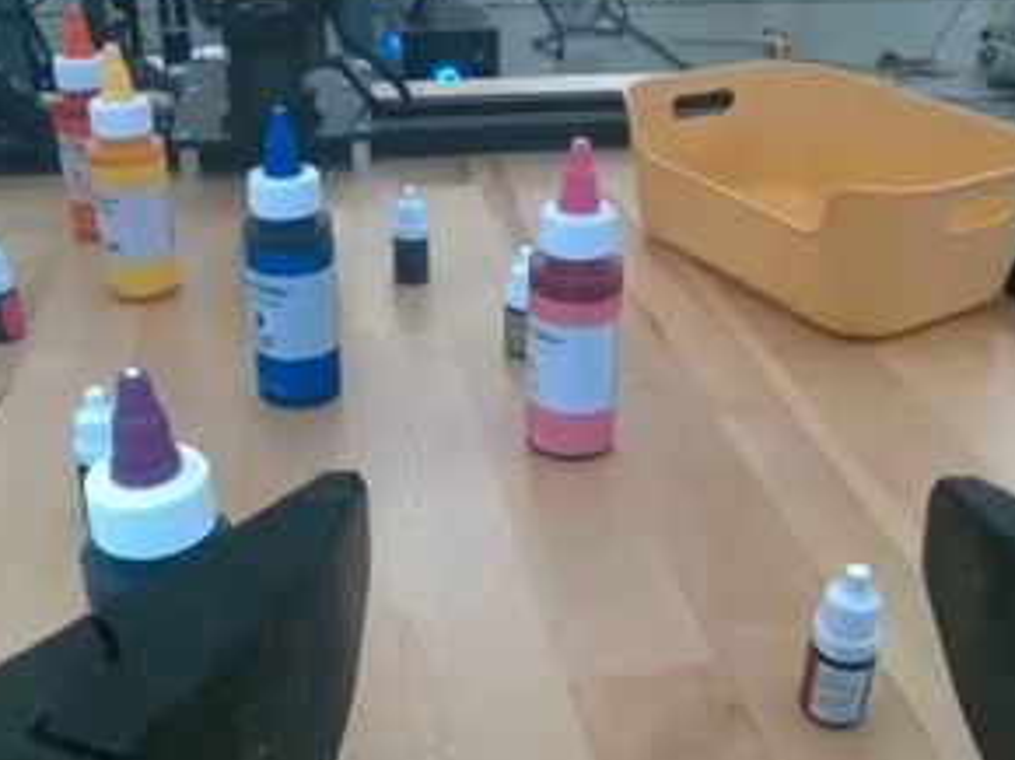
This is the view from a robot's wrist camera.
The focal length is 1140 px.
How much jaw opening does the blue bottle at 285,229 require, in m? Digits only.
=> 0.033
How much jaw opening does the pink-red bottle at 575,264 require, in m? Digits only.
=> 0.031
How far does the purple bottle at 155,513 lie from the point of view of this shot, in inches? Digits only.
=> 9.6
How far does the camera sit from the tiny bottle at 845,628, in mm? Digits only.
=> 299
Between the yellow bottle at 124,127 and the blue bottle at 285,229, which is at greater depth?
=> yellow bottle
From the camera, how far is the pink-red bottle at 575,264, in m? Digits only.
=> 0.396
